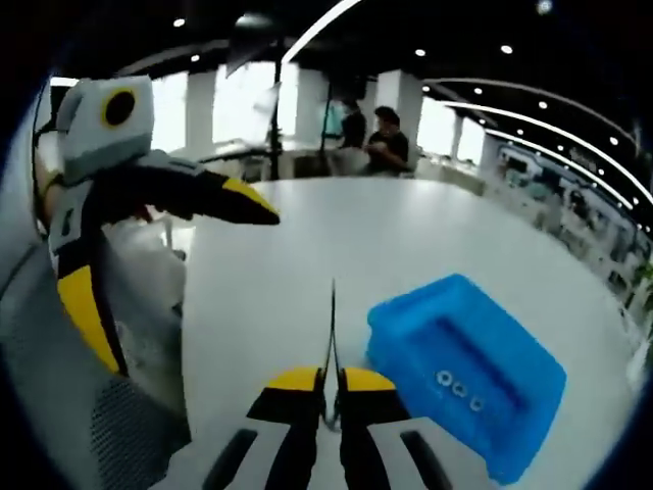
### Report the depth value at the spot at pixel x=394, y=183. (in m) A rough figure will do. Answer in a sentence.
The distance from the camera to the spot at pixel x=394, y=183 is 0.79 m.

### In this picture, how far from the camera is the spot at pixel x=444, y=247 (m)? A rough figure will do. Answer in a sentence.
The camera depth at the spot at pixel x=444, y=247 is 0.36 m.

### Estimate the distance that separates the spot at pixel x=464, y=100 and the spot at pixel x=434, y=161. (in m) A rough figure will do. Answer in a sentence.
Going straight from the spot at pixel x=464, y=100 to the spot at pixel x=434, y=161 covers 2.64 m.

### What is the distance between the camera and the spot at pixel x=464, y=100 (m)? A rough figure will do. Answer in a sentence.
By my estimate, the spot at pixel x=464, y=100 is 3.04 m from the camera.

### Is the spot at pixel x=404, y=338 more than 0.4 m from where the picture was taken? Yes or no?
No.

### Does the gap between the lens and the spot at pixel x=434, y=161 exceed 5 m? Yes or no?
No.

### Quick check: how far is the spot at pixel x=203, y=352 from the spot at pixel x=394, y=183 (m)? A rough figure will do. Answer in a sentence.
The spot at pixel x=203, y=352 and the spot at pixel x=394, y=183 sit about 0.83 m from each other.

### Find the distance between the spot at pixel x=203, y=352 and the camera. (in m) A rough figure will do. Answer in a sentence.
In this image, the depth of the spot at pixel x=203, y=352 is roughly 0.16 m.

